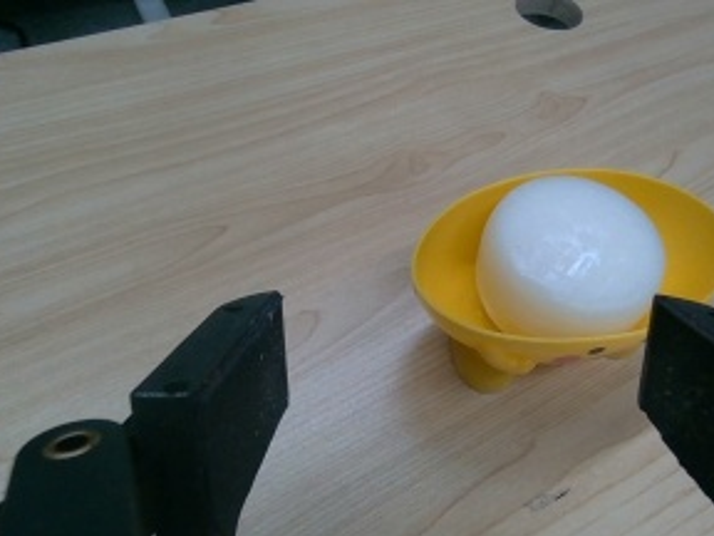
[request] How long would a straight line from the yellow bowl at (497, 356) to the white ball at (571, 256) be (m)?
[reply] around 0.042 m
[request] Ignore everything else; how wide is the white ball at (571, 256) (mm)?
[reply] around 64 mm
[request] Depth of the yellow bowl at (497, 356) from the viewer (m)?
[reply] around 0.185 m
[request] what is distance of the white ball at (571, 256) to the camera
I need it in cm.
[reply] around 18.2 cm
